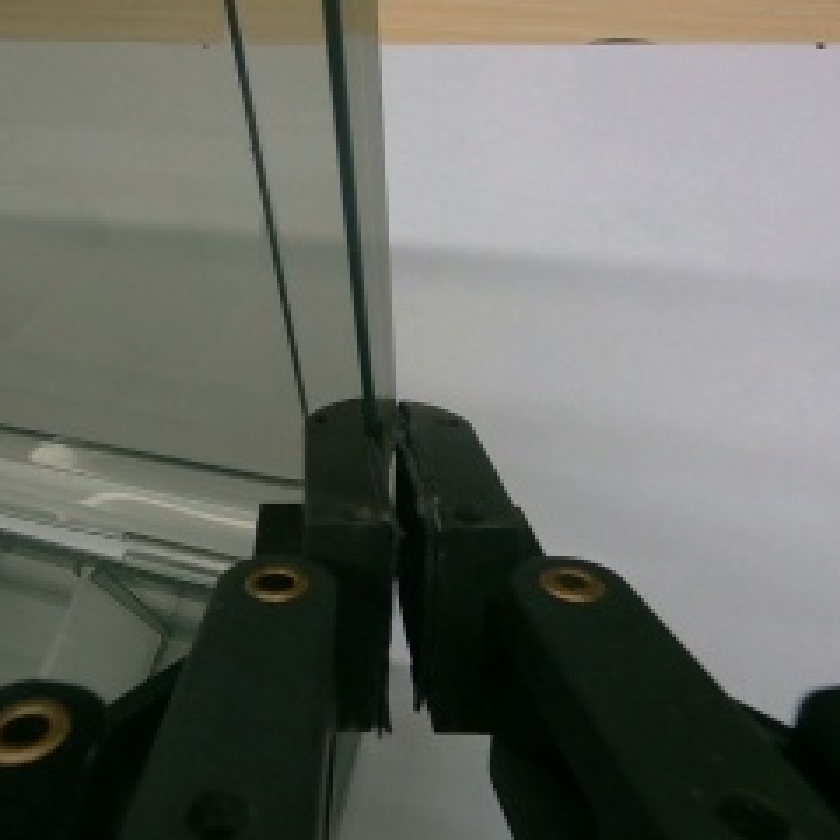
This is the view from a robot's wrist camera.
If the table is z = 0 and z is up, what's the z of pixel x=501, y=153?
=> Roughly 0.0 in
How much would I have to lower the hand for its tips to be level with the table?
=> Roughly 2.3 in
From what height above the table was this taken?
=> Roughly 6.3 in
